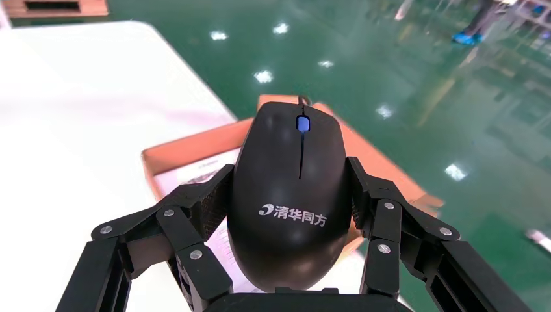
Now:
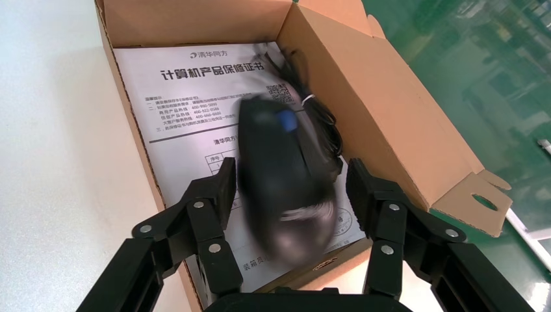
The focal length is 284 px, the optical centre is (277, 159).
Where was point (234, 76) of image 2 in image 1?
hidden
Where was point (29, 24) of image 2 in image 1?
[127, 160]
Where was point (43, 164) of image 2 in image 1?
hidden
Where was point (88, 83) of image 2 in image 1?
[159, 188]
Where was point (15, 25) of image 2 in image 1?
[120, 162]
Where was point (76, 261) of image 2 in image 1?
[165, 291]
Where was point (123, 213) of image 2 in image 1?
hidden
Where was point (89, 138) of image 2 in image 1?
hidden
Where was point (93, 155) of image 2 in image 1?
hidden
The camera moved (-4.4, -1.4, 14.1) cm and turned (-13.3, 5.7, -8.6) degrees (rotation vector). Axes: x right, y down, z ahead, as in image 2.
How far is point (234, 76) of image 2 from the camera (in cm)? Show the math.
Match in image 1: hidden, so can't triangulate
Depth ≈ 26.0 cm
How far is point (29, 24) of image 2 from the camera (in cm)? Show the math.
Match in image 1: (127, 160)
Lens distortion: small
Corrected for the turn = (127, 160) rotated by (13.3, -5.7, 8.6) degrees = (89, 64)
Parallax in x = 89 - 29 = 60 px
Pixels from centre = 89 - 277 = -188 px
Depth = (focal length * move right - pixels from centre * move ahead) / parallax = (284 * (-4.4) - (-188) * 14.1) / 60 = (-1249.6 - (-2650.8)) / 60 = 1401.2 / 60 = 23.4 cm
